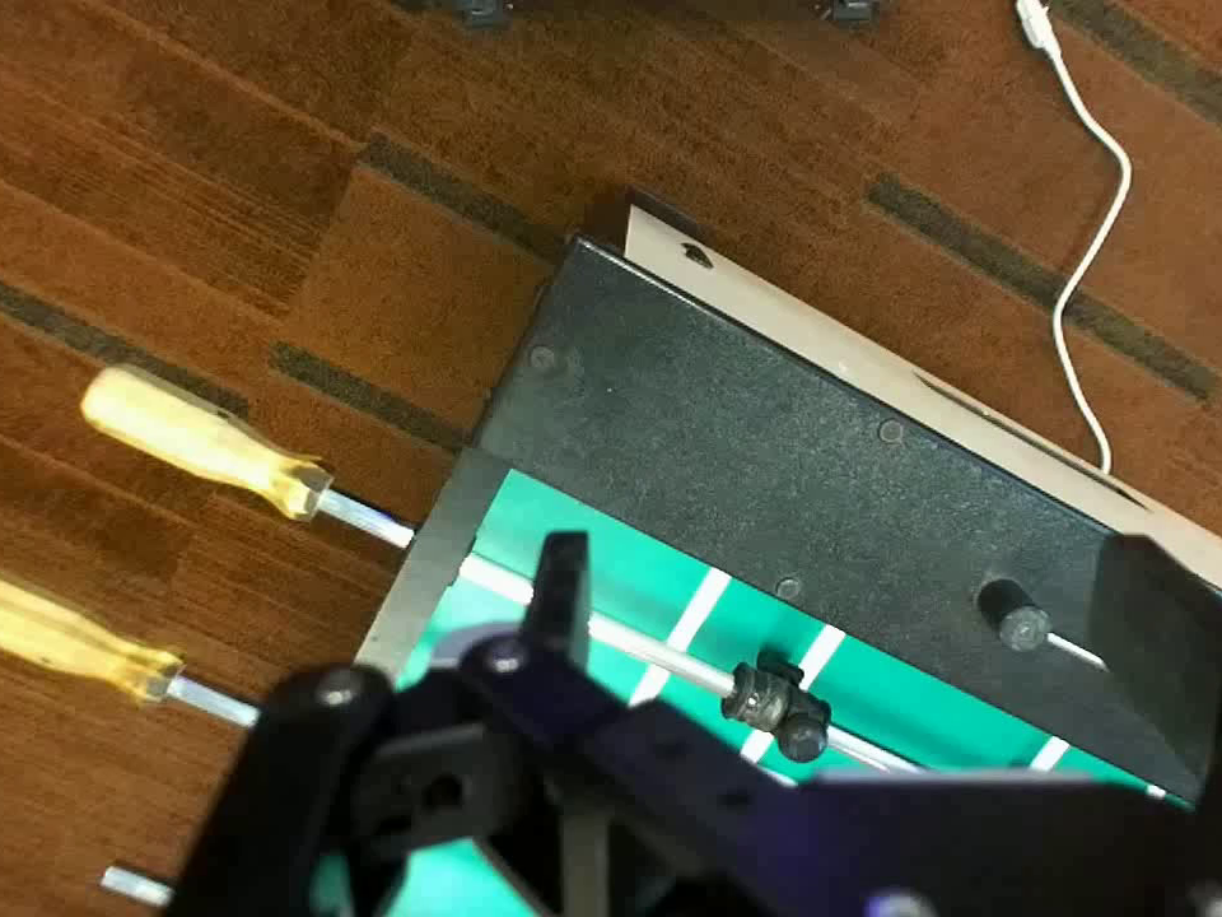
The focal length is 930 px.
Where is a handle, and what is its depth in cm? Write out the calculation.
Position in the image: (138, 409)
Opposite edges: (191, 473), (221, 409)
Apparent span = √((221 - 191)² + (473 - 409)²) = 71 px
Actual span ≈ 3.6 cm
Distance = focal length × actual span / apparent span = 930 × 3.6 / 71 = 47.2 cm
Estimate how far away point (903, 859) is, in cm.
7.9
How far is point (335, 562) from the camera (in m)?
1.486
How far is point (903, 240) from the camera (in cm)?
134.7
